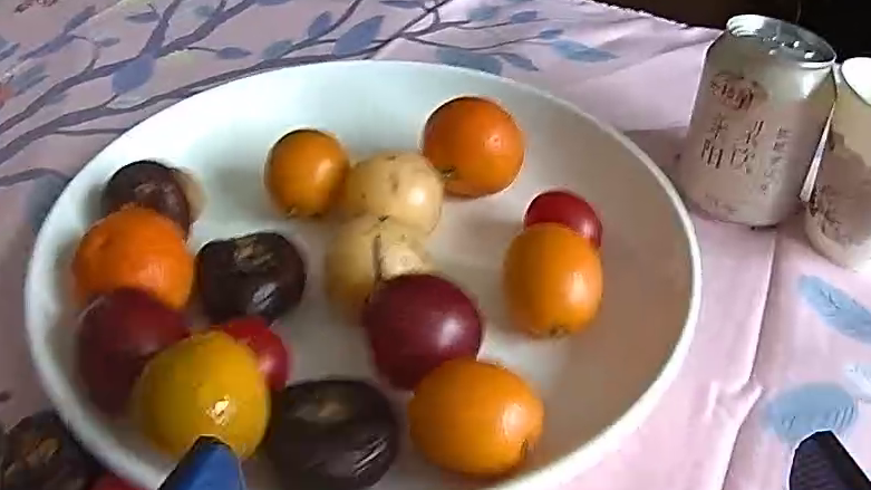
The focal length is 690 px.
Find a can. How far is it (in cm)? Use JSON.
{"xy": [765, 99], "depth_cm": 28.1}
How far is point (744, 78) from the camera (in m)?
0.284
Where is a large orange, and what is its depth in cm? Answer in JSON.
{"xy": [133, 246], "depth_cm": 20.6}
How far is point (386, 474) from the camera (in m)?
0.186
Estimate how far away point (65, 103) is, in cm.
35.4
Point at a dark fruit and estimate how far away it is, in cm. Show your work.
Location: (424, 322)
Edges: (371, 349), (470, 299)
Size in pixels = sqrt((470 - 371)**2 + (349 - 299)**2) = 111 px
True size ~ 3.5 cm
Depth = focal length * true size / size in pixels = 690 * 3.5 / 111 = 21.8 cm
